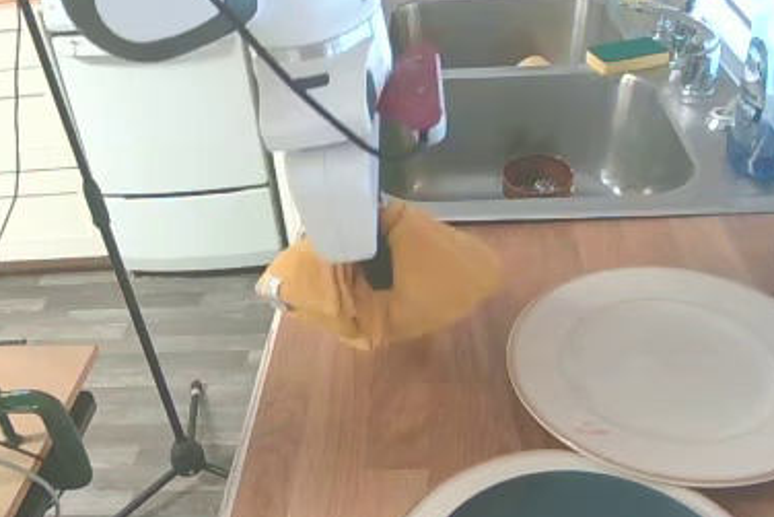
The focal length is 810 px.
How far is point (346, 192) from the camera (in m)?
0.471
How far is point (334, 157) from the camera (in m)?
0.467
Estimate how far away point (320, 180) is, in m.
0.469
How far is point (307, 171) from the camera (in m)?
0.470
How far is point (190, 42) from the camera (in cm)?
45.5
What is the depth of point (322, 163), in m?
0.468
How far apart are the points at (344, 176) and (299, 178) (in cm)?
2.7
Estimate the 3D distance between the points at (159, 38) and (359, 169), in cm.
13.4
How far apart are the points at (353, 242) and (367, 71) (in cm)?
10.2
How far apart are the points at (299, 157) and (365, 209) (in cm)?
4.9
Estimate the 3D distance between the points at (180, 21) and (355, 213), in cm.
14.7
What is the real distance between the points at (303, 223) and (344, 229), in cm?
2.5
